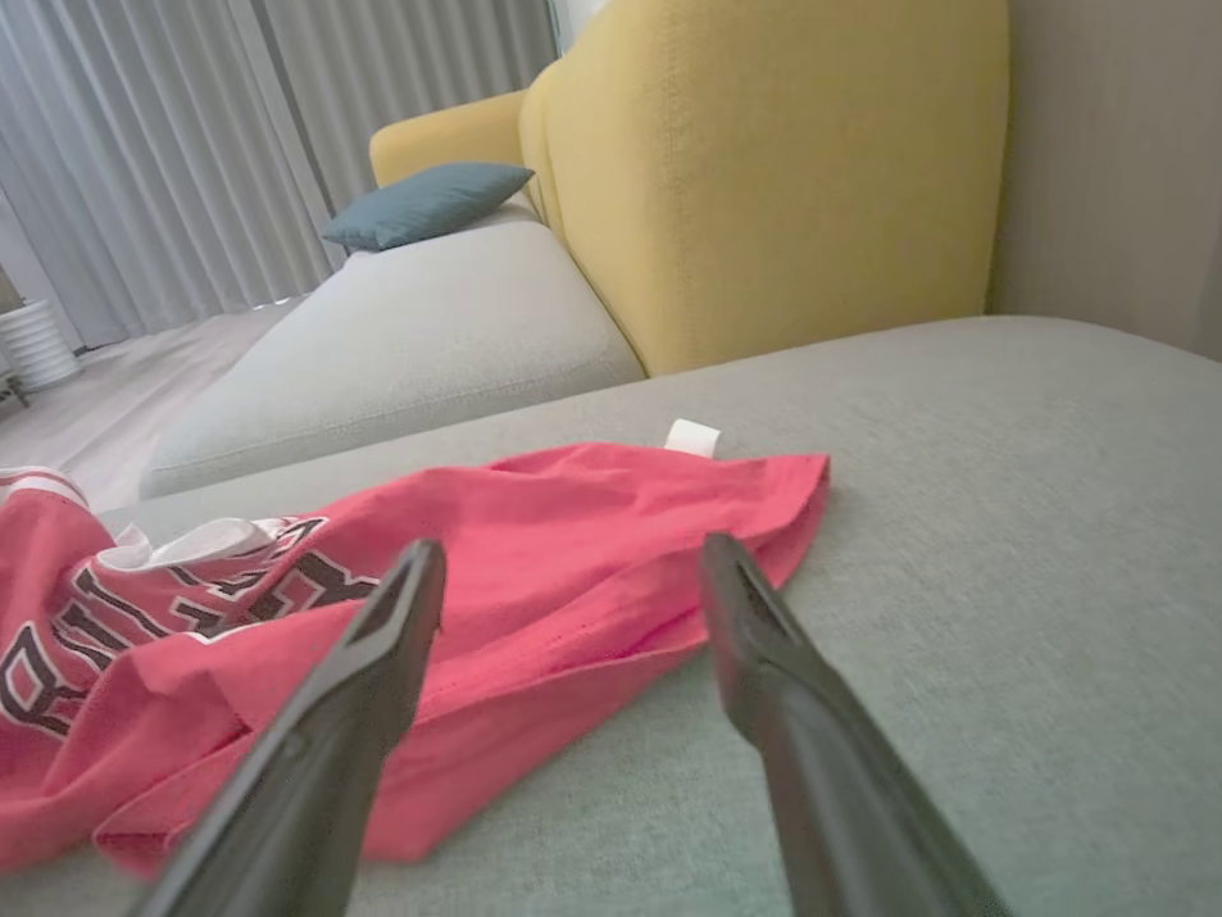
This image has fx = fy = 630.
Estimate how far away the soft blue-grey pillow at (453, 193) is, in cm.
172.1
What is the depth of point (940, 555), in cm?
23.7
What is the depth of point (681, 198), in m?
0.522
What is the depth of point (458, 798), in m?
0.181
